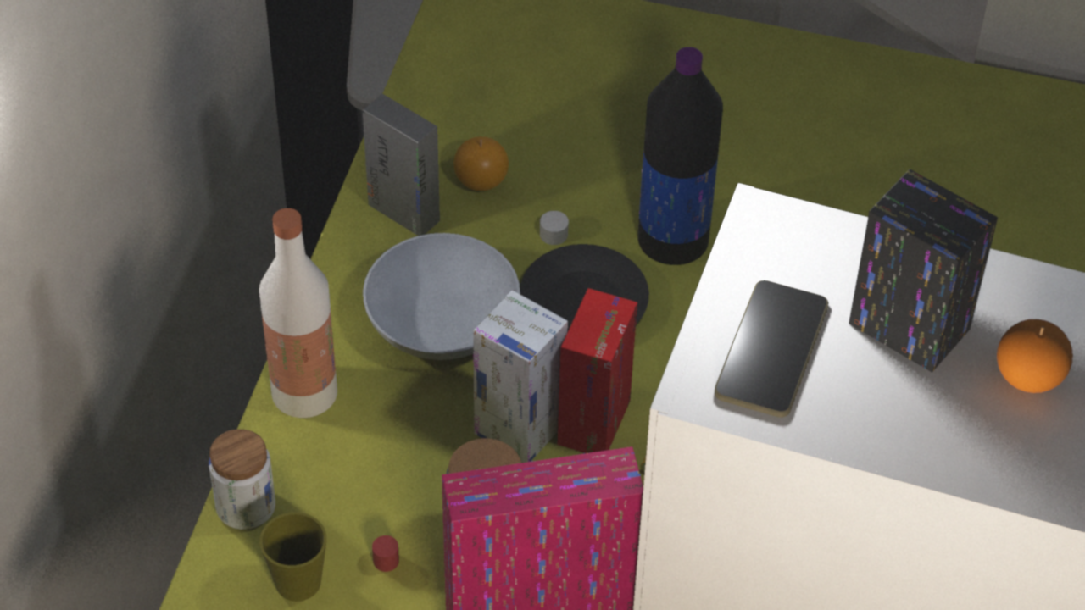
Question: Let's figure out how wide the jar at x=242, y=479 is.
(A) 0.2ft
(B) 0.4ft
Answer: (A)

